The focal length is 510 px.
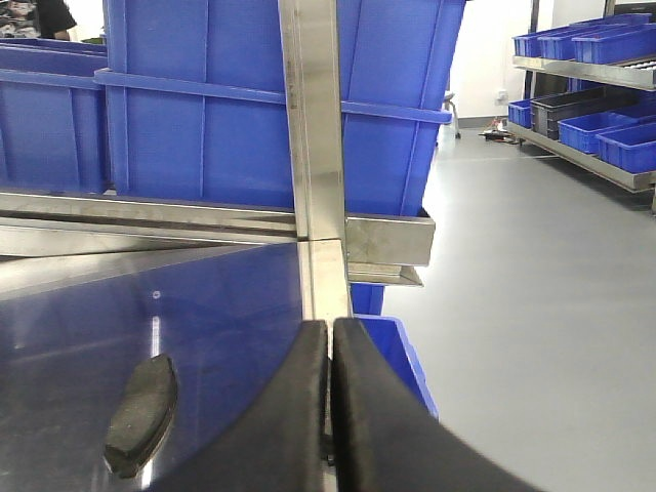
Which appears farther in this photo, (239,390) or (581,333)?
(581,333)

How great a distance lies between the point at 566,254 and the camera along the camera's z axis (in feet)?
8.23

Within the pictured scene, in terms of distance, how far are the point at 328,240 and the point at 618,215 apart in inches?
111.86

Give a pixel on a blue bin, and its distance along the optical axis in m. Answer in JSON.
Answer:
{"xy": [396, 355], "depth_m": 1.191}

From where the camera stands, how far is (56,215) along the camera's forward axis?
0.67 metres

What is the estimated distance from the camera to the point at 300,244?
63.7 cm

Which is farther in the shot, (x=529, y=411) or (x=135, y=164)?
(x=529, y=411)

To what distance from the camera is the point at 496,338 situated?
1870 millimetres

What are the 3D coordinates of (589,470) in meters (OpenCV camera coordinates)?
(0.670, 0.618, 1.303)

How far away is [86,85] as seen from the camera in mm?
670

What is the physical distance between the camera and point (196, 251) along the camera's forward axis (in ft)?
2.06

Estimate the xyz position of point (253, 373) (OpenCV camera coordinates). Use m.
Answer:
(-0.058, 0.113, 0.397)

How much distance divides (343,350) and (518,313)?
6.862 feet

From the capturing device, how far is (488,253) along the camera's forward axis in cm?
256.0

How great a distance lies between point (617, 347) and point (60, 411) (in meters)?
1.88

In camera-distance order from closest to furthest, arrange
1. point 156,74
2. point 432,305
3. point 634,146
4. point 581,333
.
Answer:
point 156,74, point 581,333, point 432,305, point 634,146

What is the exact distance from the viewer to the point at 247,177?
2.344ft

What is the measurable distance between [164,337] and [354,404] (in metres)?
0.40
